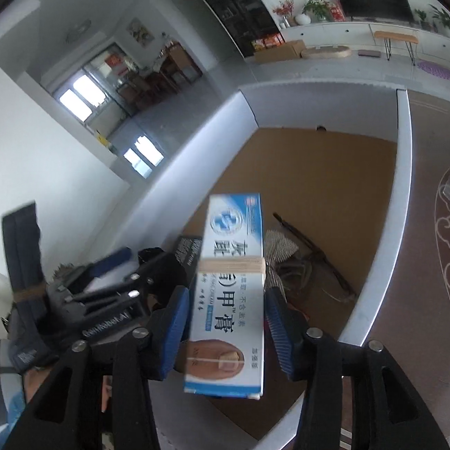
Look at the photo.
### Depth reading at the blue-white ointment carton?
4.6 inches

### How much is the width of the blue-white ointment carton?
1.5 inches

